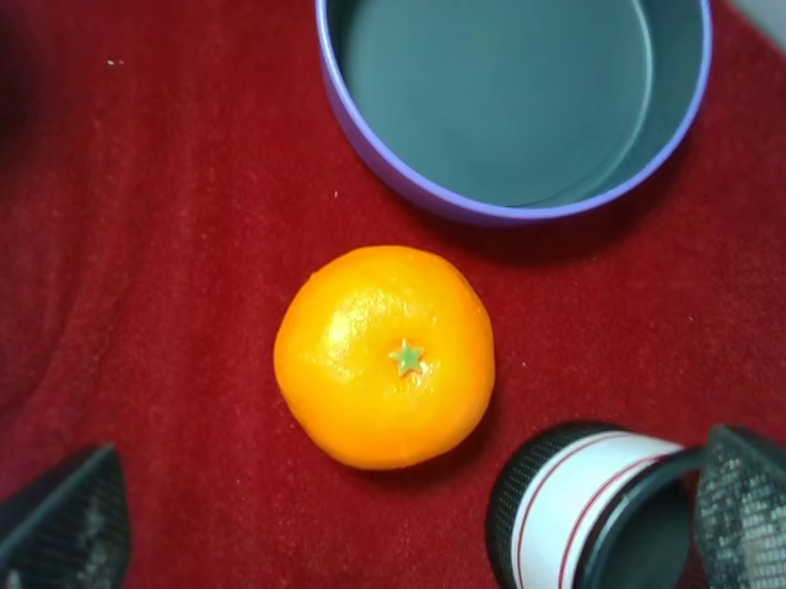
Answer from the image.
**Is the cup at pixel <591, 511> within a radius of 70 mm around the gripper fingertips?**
no

